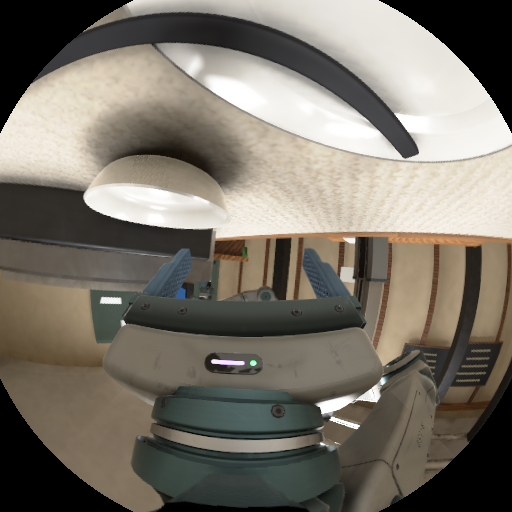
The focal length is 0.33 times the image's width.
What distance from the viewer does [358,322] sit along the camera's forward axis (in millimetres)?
61

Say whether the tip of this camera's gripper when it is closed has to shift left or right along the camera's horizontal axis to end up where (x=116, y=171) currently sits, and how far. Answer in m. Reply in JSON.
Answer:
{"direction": "left", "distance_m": 0.085}

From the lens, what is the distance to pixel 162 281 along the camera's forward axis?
109 millimetres

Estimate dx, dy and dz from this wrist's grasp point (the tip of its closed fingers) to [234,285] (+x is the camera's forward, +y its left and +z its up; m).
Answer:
(4.695, 0.611, -0.850)

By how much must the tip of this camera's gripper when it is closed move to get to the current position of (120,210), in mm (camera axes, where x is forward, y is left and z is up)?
(2, 165, 60)

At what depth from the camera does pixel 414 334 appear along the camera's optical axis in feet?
5.64

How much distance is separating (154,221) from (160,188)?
0.504ft

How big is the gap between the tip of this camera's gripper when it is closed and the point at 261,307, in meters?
0.09

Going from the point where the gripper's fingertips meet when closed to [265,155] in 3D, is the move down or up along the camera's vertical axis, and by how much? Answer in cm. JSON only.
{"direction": "up", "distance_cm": 8.1}

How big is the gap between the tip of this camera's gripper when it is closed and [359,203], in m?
0.16

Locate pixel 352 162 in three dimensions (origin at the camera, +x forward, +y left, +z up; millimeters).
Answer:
(107, -77, 74)

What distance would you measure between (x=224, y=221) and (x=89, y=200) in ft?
0.49

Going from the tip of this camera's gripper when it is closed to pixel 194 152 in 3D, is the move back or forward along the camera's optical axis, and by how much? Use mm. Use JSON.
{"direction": "back", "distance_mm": 47}

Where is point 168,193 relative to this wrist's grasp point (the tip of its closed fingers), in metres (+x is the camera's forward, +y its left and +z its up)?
(0.025, 0.103, 0.081)

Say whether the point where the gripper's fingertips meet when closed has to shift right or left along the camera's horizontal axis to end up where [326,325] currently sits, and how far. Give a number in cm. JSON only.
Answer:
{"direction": "right", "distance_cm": 3.8}

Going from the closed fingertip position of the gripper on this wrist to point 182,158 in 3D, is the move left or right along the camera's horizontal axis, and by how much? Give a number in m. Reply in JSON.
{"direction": "left", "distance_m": 0.056}

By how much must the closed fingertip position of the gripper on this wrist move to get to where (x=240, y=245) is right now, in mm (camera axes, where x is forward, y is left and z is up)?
(1330, 127, 93)

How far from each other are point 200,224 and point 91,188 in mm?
153

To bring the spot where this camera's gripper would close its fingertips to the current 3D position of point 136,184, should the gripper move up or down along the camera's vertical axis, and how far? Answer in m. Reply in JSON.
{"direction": "up", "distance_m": 0.044}

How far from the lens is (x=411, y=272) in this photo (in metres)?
1.93
